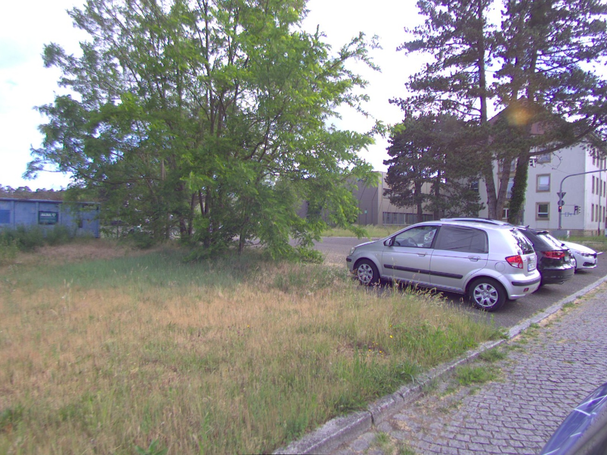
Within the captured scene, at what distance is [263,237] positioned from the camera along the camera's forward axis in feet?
24.6

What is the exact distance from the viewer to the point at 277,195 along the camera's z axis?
28.5ft

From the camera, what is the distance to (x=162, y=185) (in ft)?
34.1

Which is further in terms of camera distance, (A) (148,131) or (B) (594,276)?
(B) (594,276)

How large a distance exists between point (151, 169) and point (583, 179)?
166 feet

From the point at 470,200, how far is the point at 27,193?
162ft

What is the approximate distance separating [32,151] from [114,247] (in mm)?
5881

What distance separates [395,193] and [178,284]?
52929 mm

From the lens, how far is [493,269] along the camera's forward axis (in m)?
6.64

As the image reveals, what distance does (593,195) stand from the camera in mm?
48429

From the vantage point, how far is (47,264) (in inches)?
326

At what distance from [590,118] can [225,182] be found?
2145 centimetres

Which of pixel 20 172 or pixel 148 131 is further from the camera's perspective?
pixel 20 172

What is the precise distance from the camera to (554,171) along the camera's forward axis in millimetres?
48147

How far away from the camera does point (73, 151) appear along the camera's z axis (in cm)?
972

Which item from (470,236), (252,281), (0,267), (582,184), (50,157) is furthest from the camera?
(582,184)

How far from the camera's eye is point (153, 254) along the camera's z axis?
9254mm

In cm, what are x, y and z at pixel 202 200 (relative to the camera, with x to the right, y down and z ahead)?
(-328, -86, 1204)

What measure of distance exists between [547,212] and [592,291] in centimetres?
4902

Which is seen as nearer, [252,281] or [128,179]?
[252,281]

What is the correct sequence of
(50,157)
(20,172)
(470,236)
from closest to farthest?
(470,236)
(20,172)
(50,157)

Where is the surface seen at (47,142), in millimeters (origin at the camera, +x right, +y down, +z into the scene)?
(-8168, -2599, 11555)

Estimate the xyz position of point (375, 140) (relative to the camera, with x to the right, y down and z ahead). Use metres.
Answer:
(1.36, -1.60, 7.24)
